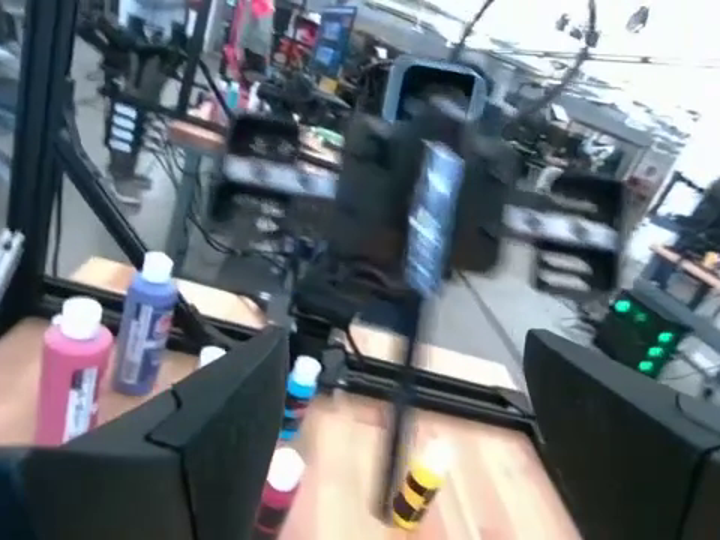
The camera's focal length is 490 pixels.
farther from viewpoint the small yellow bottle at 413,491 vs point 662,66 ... Point 662,66.
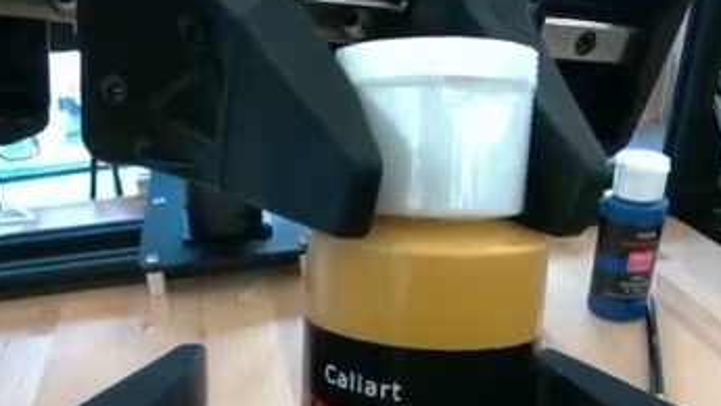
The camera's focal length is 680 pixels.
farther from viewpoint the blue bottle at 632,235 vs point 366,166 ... The blue bottle at 632,235.
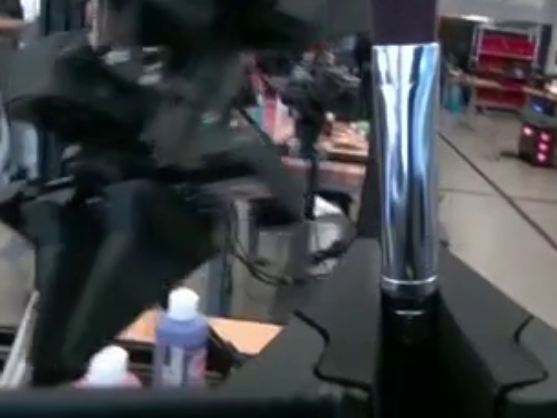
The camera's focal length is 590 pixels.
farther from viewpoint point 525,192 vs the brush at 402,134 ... Point 525,192.
